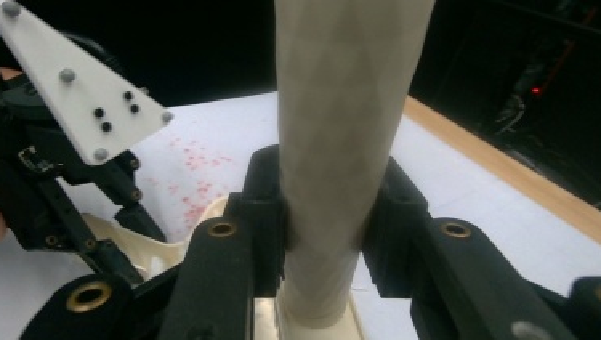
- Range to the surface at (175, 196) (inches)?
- 12.2 inches
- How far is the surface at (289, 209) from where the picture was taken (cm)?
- 8.5 centimetres
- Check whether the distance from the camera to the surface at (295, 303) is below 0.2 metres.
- Yes
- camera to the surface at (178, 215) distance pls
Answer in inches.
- 11.5 inches
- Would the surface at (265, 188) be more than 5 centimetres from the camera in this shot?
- Yes
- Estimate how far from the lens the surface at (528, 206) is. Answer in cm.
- 37.6 centimetres
